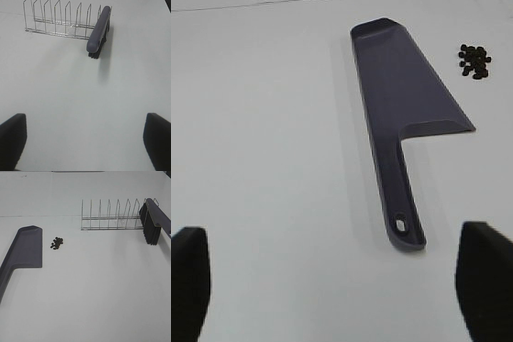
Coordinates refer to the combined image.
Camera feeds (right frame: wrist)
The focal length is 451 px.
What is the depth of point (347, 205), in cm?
42.5
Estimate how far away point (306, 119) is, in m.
0.505
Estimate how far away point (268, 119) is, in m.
0.508
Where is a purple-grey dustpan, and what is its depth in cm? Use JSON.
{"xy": [401, 98], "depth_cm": 51.7}
